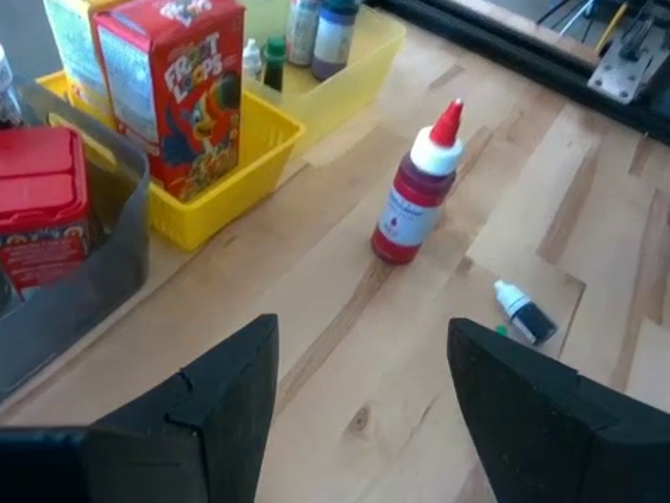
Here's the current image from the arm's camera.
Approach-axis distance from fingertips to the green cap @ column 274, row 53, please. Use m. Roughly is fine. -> That'd be 0.30 metres.
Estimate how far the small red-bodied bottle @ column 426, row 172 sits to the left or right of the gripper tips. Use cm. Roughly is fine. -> It's 5 centimetres to the right.
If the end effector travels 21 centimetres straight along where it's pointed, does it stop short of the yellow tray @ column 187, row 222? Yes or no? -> No
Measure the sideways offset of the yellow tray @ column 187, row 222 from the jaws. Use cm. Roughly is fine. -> For the yellow tray @ column 187, row 222: 9 centimetres to the left.
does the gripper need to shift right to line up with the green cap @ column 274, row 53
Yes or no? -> No
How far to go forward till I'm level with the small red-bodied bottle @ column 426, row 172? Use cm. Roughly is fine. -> 16 centimetres more.
